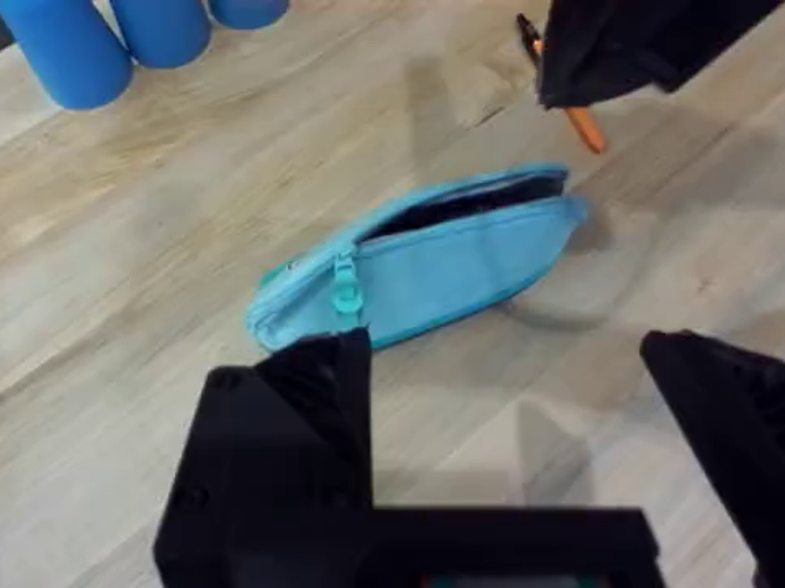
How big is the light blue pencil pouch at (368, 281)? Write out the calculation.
Physical size: about 22.4 cm
Edges: (249, 329), (578, 198)
Size in the image = sqrt((578 - 249)^2 + (329 - 198)^2) = 354 px
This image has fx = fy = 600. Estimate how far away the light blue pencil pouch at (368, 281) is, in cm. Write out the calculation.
Distance from the camera = focal length * physical size / size in the image = 600 * 22.4 / 354 = 38.0 cm
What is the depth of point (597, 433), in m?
0.406
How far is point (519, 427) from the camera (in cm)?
40.7
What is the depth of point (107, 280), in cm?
44.3
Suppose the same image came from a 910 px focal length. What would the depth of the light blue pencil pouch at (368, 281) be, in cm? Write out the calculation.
Distance from the camera = focal length * physical size / size in the image = 910 * 22.4 / 354 = 57.6 cm
